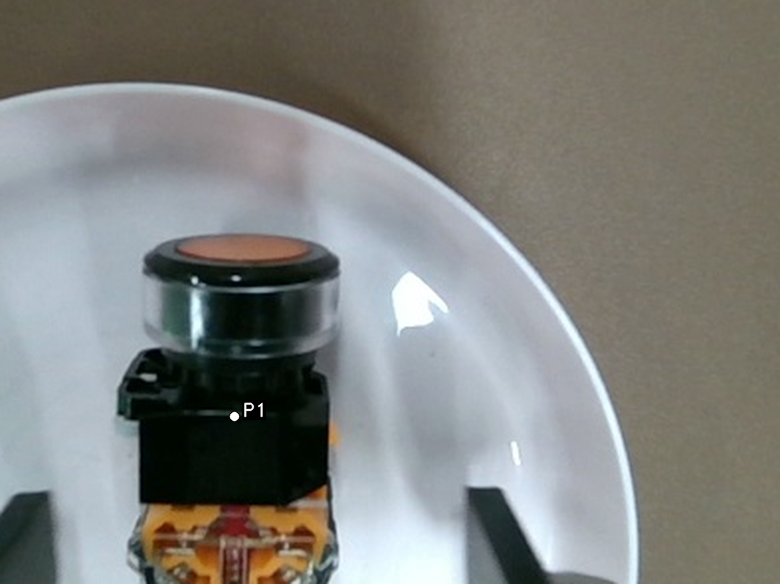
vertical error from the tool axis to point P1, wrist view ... Up: 3 centimeters.
